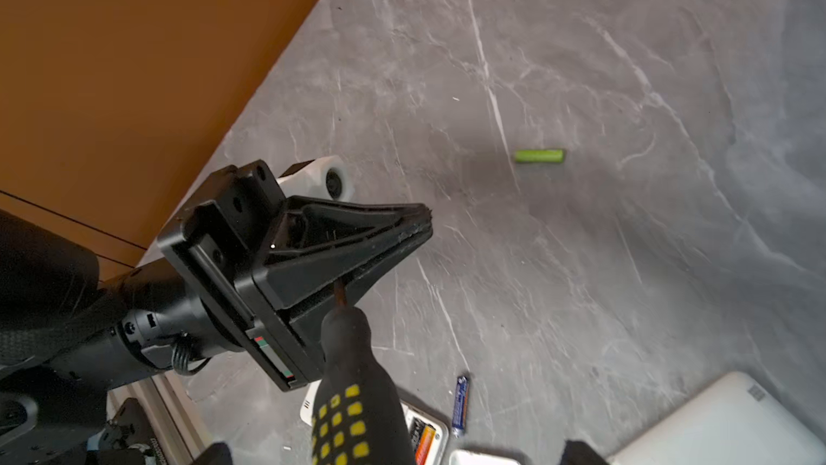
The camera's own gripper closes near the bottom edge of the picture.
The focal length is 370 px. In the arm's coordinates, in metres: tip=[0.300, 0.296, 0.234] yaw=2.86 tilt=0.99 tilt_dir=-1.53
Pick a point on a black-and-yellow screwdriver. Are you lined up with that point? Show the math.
Black-and-yellow screwdriver: at (360, 444)
Where the gripper would land if lowered straight down: (391, 460)
Offset right in the image ~ -0.003 m
Offset up in the image ~ 0.003 m
Image right, in the arm's axes = (cos(yaw), sin(yaw)) = (cos(2.86), sin(2.86)) = (-0.961, 0.278)
Image up, in the arm's axes = (-sin(yaw), cos(yaw)) = (-0.278, -0.961)
Move = offset right * image right + offset up * image up = -0.003 * (-0.961, 0.278) + 0.003 * (-0.278, -0.961) = (0.002, -0.004) m
Target = tip + move = (0.300, 0.296) + (0.002, -0.004) = (0.302, 0.292) m
Distance to move = sqrt(0.002**2 + (-0.004)**2) = 0.004 m
Lined up (within 0.02 m)? 0.004 < 0.02, so yes
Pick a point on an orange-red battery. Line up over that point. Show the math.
Orange-red battery: at (425, 447)
Where the gripper would land if lowered straight down: (391, 460)
Offset right in the image ~ -0.073 m, after correcting for the viewing angle (in raw pixels, the point is right of the landing spot)
Offset up in the image ~ -0.001 m
Image right, in the arm's axes = (cos(yaw), sin(yaw)) = (cos(2.86), sin(2.86)) = (-0.961, 0.278)
Image up, in the arm's axes = (-sin(yaw), cos(yaw)) = (-0.278, -0.961)
Move = offset right * image right + offset up * image up = -0.073 * (-0.961, 0.278) + (-0.001) * (-0.278, -0.961) = (0.070, -0.019) m
Target = tip + move = (0.300, 0.296) + (0.070, -0.019) = (0.370, 0.277) m
Distance to move = sqrt(0.070**2 + (-0.019)**2) = 0.073 m
Lined up to begin with (within 0.02 m)? 0.073 >= 0.02, so no
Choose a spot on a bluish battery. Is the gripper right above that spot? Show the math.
Bluish battery: at (460, 405)
Where the gripper would land if lowered straight down: (391, 460)
Offset right in the image ~ -0.042 m, after correcting for the viewing angle (in raw pixels, the point is right of the landing spot)
Offset up in the image ~ 0.027 m
Image right, in the arm's axes = (cos(yaw), sin(yaw)) = (cos(2.86), sin(2.86)) = (-0.961, 0.278)
Image up, in the arm's axes = (-sin(yaw), cos(yaw)) = (-0.278, -0.961)
Move = offset right * image right + offset up * image up = -0.042 * (-0.961, 0.278) + 0.027 * (-0.278, -0.961) = (0.033, -0.038) m
Target = tip + move = (0.300, 0.296) + (0.033, -0.038) = (0.333, 0.258) m
Distance to move = sqrt(0.033**2 + (-0.038)**2) = 0.050 m
Lined up (within 0.02 m)? 0.050 >= 0.02, so no
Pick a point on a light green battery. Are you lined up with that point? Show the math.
Light green battery: at (539, 155)
Where the gripper would land if lowered straight down: (391, 460)
Offset right in the image ~ 0.053 m
Offset up in the image ~ 0.229 m
Image right, in the arm's axes = (cos(yaw), sin(yaw)) = (cos(2.86), sin(2.86)) = (-0.961, 0.278)
Image up, in the arm's axes = (-sin(yaw), cos(yaw)) = (-0.278, -0.961)
Move = offset right * image right + offset up * image up = 0.053 * (-0.961, 0.278) + 0.229 * (-0.278, -0.961) = (-0.115, -0.205) m
Target = tip + move = (0.300, 0.296) + (-0.115, -0.205) = (0.185, 0.091) m
Distance to move = sqrt((-0.115)**2 + (-0.205)**2) = 0.235 m
Lined up (within 0.02 m)? 0.235 >= 0.02, so no
